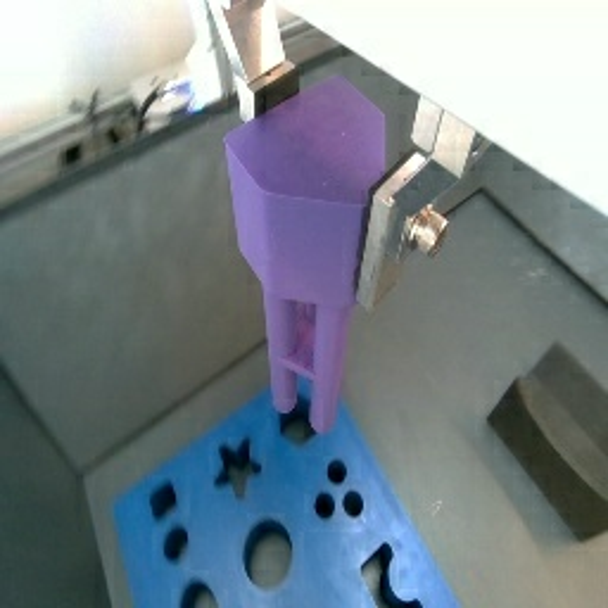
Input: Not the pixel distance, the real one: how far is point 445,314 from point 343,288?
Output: The distance is about 38.7 centimetres.
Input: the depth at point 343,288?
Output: 15.1 centimetres from the camera.
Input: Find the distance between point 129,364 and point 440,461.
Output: I'd say 35.4 centimetres.
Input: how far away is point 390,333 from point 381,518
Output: They're about 19.4 centimetres apart.
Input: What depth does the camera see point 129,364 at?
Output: Maybe 41.4 centimetres.
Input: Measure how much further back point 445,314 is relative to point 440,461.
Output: I'd say 8.7 centimetres.
